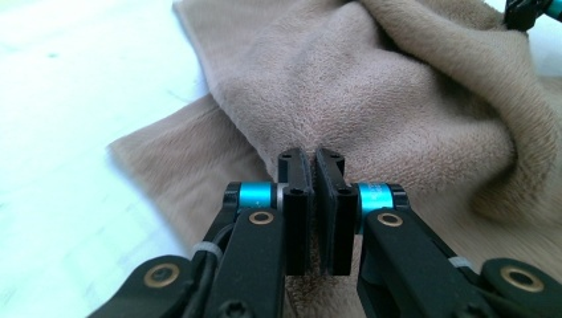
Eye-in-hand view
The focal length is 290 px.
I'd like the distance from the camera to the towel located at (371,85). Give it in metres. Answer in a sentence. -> The towel located at (371,85) sits 0.160 m from the camera.
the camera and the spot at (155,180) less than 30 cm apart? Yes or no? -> yes
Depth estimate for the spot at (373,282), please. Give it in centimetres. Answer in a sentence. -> The depth of the spot at (373,282) is 7.5 cm.
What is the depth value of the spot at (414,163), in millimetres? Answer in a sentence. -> The distance between the lens and the spot at (414,163) is 132 mm.
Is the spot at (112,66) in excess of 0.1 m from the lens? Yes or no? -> yes
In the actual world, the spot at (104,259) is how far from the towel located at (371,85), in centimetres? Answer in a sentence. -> The distance of the spot at (104,259) from the towel located at (371,85) is about 17.3 cm.
